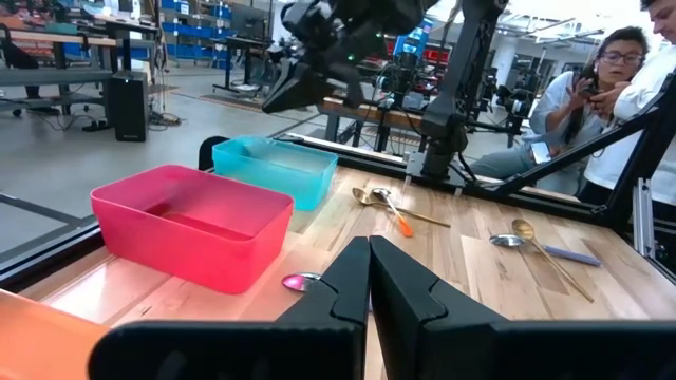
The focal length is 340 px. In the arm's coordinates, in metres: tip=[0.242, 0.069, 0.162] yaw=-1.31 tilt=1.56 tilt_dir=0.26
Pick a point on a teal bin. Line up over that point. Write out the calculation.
Teal bin: pixel (285, 169)
Spot straight below the gripper: below the picture
Gap right in the picture: about -0.080 m
Gap up in the picture: about 0.402 m
Picture right, in the arm's axes = (cos(yaw), sin(yaw)) = (cos(-1.31), sin(-1.31)) = (0.258, -0.966)
Picture up, in the arm's axes = (-sin(yaw), cos(yaw)) = (0.966, 0.258)
Move = gap right * picture right + gap up * picture up = -0.080 * (0.258, -0.966) + 0.402 * (0.966, 0.258) = (0.368, 0.181) m
New position = tip + move = (0.242, 0.069) + (0.368, 0.181) = (0.610, 0.250) m
Length of the move = sqrt(0.368^2 + 0.181^2) = 0.410 m
Lined up to begin with (within 0.02 m)? 0.410 >= 0.02, so no
